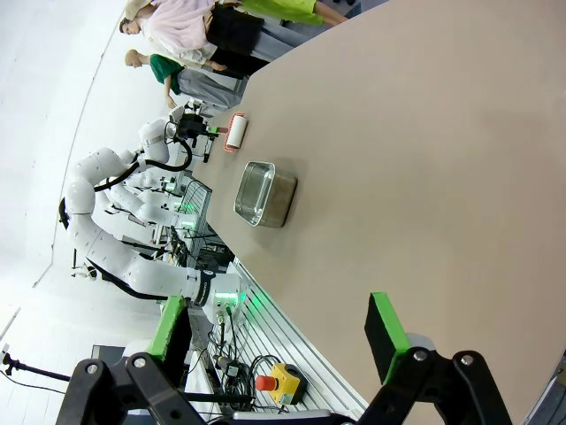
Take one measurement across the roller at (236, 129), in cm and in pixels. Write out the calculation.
Real size ≈ 13.6 cm
Endpoints: (230, 152), (241, 113)
Size in pixels = √((241 - 230)² + (152 - 113)²) = 41 px
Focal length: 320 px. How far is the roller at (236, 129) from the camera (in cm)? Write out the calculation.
Depth = focal length × real size / size in pixels = 320 × 13.6 / 41 = 106.1 cm
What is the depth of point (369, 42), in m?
0.50
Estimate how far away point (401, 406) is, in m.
0.07
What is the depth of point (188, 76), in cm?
271.9
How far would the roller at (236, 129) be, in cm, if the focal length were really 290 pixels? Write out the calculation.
Depth = focal length × real size / size in pixels = 290 × 13.6 / 41 = 96.2 cm
